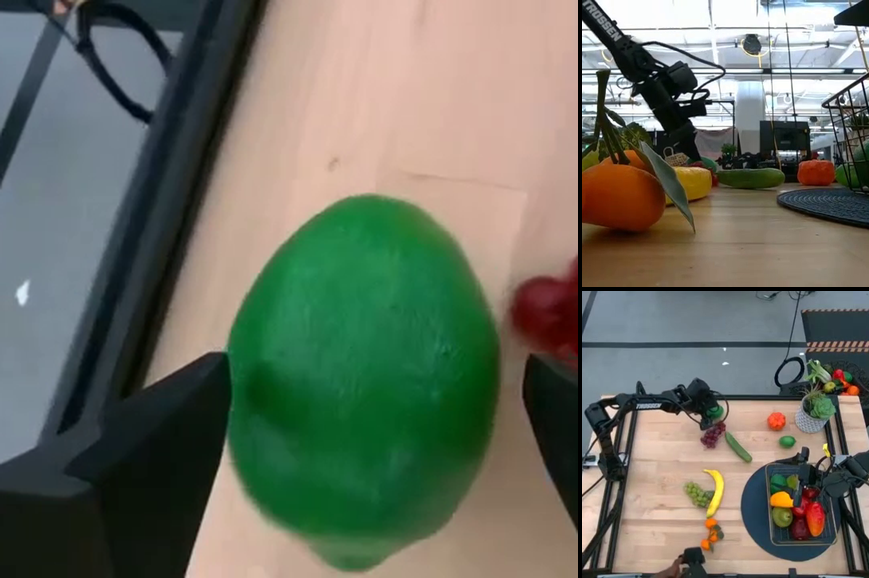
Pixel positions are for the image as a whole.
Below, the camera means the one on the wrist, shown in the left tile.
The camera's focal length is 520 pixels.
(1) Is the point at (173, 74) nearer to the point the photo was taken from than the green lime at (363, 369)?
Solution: no
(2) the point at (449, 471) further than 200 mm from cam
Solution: no
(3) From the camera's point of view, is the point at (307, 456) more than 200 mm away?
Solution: no
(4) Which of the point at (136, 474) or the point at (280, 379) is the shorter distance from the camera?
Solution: point at (136, 474)
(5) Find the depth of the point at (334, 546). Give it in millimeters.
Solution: 105
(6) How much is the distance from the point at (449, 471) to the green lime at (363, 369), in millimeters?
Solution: 25
